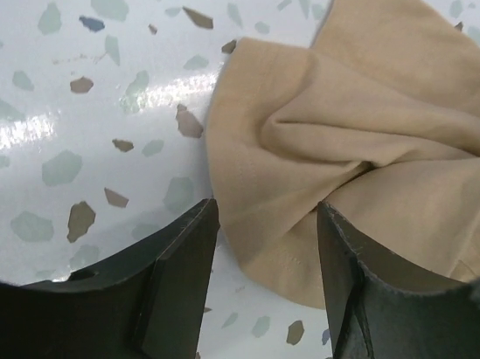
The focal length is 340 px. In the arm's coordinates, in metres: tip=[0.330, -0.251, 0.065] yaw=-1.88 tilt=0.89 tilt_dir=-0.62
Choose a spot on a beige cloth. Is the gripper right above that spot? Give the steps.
Beige cloth: pixel (393, 93)
Where the gripper would land: (240, 194)
Gap right in the image ≈ 0.104 m
Gap up in the image ≈ 0.064 m
Image right, in the arm's axes = (cos(yaw), sin(yaw)) = (cos(-1.88), sin(-1.88)) = (-0.304, -0.953)
Image up, in the arm's axes = (-sin(yaw), cos(yaw)) = (0.953, -0.304)
Move = gap right × image right + gap up × image up = 0.104 × (-0.304, -0.953) + 0.064 × (0.953, -0.304) = (0.029, -0.119) m
Goal = tip + move = (0.330, -0.251) + (0.029, -0.119) = (0.359, -0.370) m
Distance to move = √(0.029² + (-0.119)²) = 0.122 m
Lined up (within 0.02 m)? 0.122 ≥ 0.02, so no
